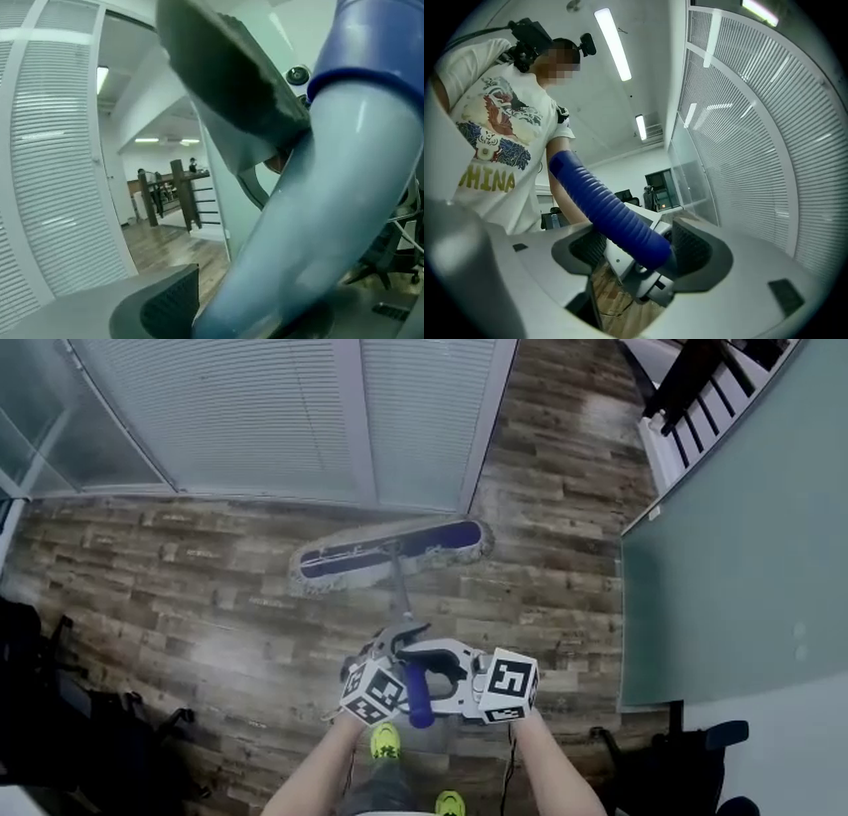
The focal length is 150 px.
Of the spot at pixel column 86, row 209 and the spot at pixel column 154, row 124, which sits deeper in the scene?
The spot at pixel column 154, row 124
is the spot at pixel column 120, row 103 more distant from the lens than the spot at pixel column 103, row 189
Yep
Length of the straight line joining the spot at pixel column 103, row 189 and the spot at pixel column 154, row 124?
About 2.84 meters
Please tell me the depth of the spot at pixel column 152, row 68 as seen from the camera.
About 2.73 meters
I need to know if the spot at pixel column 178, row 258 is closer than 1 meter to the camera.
Nope
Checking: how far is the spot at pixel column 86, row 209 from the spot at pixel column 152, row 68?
About 3.13 meters
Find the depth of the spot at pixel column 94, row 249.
About 0.61 meters
